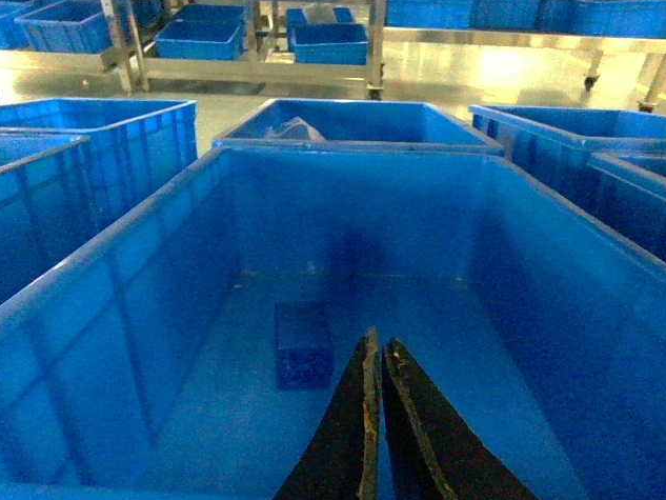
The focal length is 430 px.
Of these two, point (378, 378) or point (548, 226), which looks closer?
point (378, 378)

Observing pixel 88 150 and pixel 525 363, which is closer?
pixel 525 363

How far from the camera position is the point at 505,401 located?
13.45 inches

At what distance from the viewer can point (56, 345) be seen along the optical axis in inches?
7.51

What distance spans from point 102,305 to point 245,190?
0.916ft

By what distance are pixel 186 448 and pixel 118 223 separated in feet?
0.530

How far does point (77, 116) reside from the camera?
0.919 metres

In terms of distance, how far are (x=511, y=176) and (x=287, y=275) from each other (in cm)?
27.5

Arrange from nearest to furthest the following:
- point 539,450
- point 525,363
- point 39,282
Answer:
point 39,282 → point 539,450 → point 525,363

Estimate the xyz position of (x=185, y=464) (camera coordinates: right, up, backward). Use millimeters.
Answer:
(-99, -145, -284)

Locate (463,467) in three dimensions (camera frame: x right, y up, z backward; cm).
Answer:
(1.9, -3.2, -6.2)

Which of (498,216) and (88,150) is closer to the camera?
(498,216)

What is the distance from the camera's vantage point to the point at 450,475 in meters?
0.061

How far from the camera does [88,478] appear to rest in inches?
8.41

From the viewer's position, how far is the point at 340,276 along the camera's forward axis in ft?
1.725

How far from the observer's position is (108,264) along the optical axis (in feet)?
0.769

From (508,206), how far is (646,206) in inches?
4.95

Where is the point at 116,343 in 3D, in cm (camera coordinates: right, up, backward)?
(-12.2, -5.3, -24.0)

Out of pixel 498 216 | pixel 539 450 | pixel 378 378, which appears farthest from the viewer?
pixel 498 216

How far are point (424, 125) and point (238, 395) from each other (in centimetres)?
71.0

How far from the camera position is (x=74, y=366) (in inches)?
7.99

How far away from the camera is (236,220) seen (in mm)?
499

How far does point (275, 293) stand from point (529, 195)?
284 millimetres
